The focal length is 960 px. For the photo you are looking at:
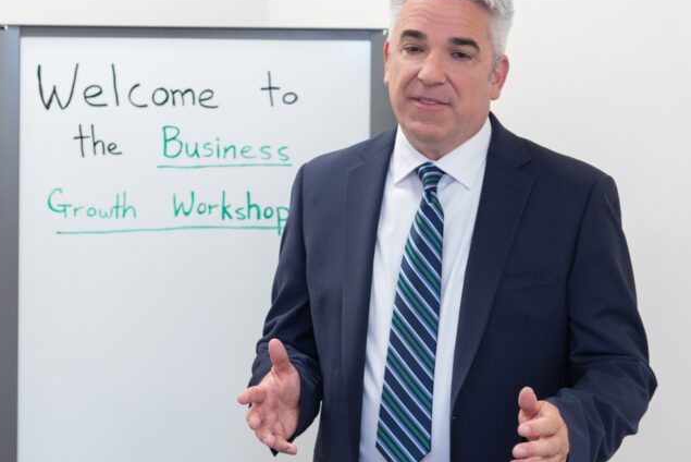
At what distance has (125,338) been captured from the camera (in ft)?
6.71

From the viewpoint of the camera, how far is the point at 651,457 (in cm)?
198

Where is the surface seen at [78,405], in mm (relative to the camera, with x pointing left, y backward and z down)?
(563, -2034, 369)

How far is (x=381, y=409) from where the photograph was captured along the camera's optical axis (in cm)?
145

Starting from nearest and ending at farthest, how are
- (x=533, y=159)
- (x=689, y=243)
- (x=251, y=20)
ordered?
(x=533, y=159) → (x=689, y=243) → (x=251, y=20)

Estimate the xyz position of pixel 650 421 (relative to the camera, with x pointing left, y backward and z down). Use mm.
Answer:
(-618, -1975, 385)

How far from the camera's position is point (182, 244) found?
6.74 ft

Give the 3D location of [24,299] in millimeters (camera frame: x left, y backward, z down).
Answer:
(668, -1996, 141)

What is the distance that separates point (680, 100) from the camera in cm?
188

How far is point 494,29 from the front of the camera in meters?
1.52

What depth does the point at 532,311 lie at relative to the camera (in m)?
1.42

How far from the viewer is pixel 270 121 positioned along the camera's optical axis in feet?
6.78

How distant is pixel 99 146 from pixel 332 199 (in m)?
0.65

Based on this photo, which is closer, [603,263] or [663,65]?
[603,263]

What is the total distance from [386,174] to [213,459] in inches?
34.2

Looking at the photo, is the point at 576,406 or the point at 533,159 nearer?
the point at 576,406

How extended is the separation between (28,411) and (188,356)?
13.7 inches

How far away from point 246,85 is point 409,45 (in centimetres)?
61

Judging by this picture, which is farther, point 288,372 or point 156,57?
point 156,57

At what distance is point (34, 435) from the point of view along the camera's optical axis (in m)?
2.02

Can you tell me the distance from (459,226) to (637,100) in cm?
66

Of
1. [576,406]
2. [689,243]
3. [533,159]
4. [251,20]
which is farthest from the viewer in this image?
[251,20]

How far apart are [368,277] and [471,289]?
17cm
